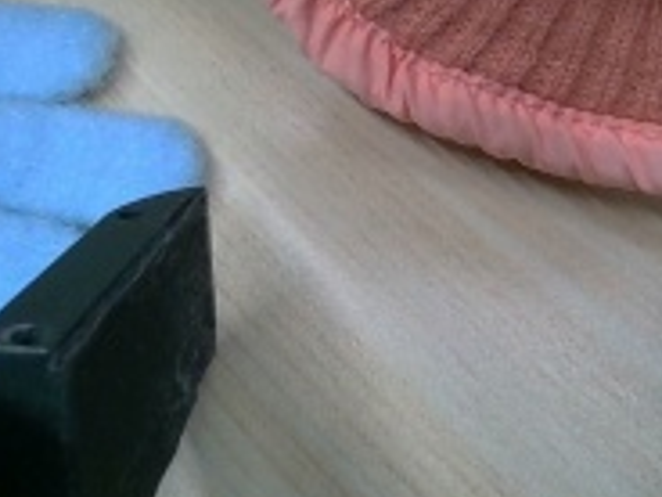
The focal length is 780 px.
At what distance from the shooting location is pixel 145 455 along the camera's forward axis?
75 mm

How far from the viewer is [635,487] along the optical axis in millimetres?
94

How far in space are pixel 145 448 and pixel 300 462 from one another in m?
0.030

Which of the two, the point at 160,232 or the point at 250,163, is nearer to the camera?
the point at 160,232

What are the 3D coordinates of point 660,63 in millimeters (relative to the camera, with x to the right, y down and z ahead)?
(41, -23, 92)

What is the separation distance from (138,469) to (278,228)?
47 mm

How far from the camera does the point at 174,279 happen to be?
0.078 metres

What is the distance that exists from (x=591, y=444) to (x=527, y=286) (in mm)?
22

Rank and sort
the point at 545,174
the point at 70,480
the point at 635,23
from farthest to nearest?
the point at 545,174, the point at 635,23, the point at 70,480

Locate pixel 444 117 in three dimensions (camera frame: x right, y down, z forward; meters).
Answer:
(0.016, -0.018, 0.105)

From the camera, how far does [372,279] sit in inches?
4.30

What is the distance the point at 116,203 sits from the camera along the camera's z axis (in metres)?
0.115

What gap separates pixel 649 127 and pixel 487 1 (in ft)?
0.090

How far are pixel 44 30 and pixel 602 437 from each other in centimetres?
10.7

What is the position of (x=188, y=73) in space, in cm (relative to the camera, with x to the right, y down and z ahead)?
(-2.2, -2.8, 12.7)

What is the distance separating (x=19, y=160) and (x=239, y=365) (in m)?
0.048

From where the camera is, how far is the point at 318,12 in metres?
0.104

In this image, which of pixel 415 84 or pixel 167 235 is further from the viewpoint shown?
pixel 415 84

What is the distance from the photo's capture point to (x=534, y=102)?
4.03 inches

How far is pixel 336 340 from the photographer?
0.106 meters

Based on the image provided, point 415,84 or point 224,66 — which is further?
point 224,66

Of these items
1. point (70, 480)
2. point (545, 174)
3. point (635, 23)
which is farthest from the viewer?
point (545, 174)

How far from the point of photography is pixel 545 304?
10.5cm
